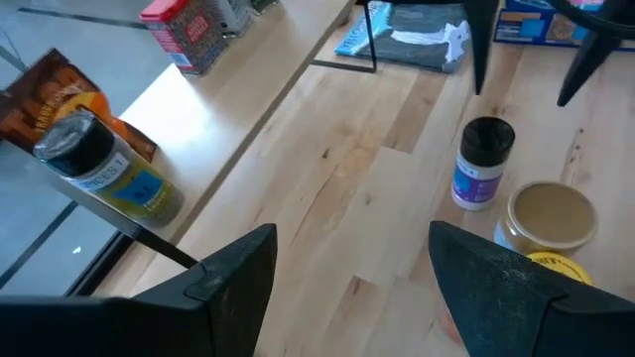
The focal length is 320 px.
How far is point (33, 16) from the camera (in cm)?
351.7
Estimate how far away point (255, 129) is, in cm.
32.7
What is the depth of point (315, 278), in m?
0.38
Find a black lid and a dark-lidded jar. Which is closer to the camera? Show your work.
Black lid: pixel (488, 138), depth ≈ 29.6 cm
Dark-lidded jar: pixel (80, 149), depth ≈ 20.5 cm
Compare the depths: 20.5 < 29.6
Closer: dark-lidded jar
